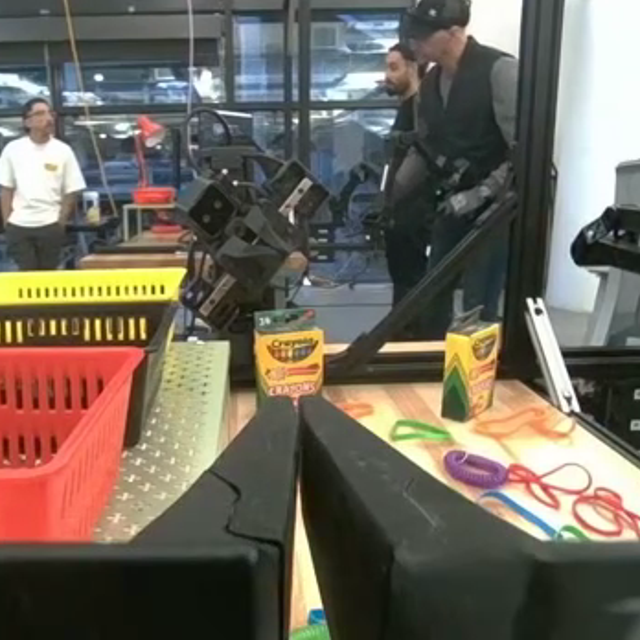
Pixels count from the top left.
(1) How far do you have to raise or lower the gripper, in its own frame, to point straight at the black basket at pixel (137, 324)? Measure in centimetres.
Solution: down: 7.5
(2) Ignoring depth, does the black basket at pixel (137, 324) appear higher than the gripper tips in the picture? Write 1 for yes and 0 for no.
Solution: 1
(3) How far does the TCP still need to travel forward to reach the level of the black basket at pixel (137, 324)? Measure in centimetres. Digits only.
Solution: 24.6
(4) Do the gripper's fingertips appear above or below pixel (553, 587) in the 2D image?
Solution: above
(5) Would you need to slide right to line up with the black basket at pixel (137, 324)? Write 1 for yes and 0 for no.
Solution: 0
